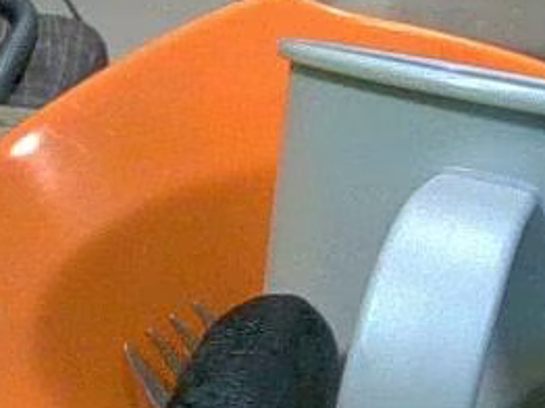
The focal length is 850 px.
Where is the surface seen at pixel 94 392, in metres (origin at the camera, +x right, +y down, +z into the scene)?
(-0.035, 0.038, 0.176)

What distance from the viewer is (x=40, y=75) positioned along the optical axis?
0.798 m

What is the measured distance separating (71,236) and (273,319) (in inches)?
4.06

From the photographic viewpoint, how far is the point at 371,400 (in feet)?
0.287

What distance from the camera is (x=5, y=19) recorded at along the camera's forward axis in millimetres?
842

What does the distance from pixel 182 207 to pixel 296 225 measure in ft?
0.237

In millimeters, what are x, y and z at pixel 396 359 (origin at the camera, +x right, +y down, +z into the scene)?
(13, 16, 88)

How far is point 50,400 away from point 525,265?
0.106 meters

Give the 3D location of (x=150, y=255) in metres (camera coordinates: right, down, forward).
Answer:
(-0.026, 0.011, 0.192)

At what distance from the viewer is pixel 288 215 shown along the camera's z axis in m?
0.131

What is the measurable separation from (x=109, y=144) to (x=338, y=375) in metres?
0.103

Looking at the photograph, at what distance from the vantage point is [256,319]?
3.73 inches

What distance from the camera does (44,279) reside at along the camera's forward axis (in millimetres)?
183

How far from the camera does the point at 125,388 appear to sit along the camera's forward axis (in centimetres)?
17.9

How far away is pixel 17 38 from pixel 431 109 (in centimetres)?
75.6

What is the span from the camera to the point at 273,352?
8.6cm

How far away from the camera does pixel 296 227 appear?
12.8 cm
